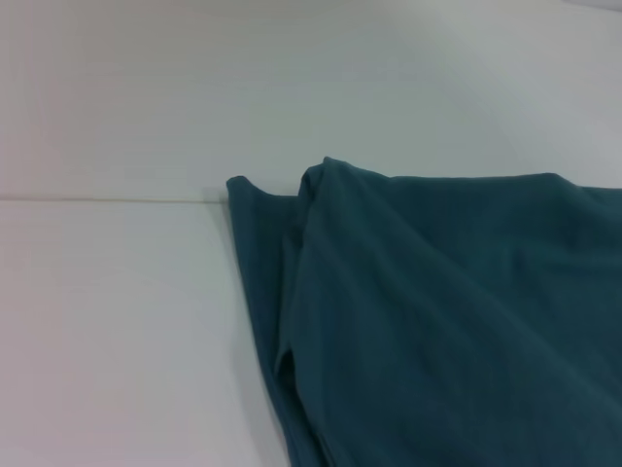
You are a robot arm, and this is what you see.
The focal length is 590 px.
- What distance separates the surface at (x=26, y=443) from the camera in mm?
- Estimated at 208 mm.
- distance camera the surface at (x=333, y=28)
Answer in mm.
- I'd say 621 mm.
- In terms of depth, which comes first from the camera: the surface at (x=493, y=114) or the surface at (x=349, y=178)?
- The surface at (x=349, y=178), it seems.
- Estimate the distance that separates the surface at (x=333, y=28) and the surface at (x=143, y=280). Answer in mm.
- ~430 mm
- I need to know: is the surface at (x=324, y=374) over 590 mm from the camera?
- No.
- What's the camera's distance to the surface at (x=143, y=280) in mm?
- Around 279 mm.
